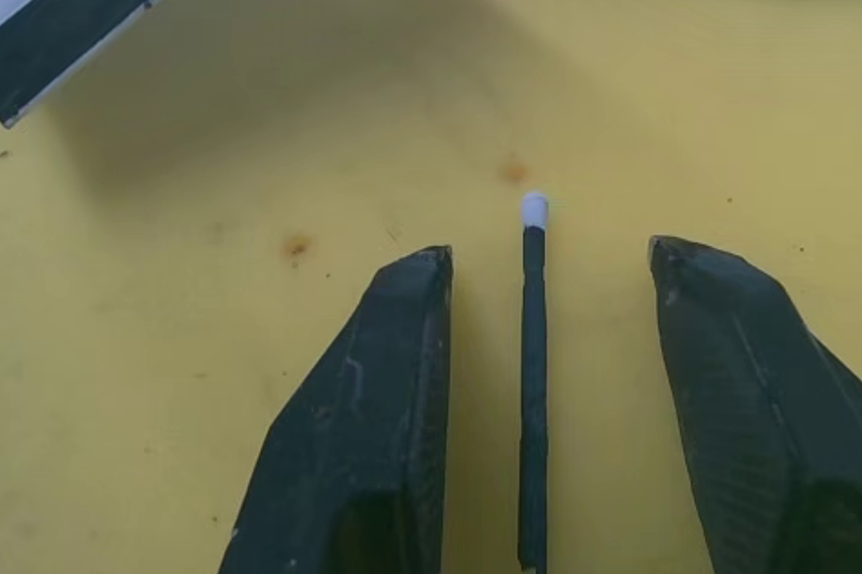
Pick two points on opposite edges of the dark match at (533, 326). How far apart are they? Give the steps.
Real size ~ 5.5 cm
Endpoints: (533, 192), (533, 571)
Size in pixels = 571 - 192 = 379 px
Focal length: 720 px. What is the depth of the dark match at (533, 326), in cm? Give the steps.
Distance = focal length * real size / size in pixels = 720 * 5.5 / 379 = 10.4 cm
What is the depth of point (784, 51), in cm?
14.4
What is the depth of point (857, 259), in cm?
10.9
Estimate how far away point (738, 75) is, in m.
0.14
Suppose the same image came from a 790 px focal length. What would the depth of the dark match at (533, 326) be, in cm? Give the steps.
Distance = focal length * real size / size in pixels = 790 * 5.5 / 379 = 11.5 cm
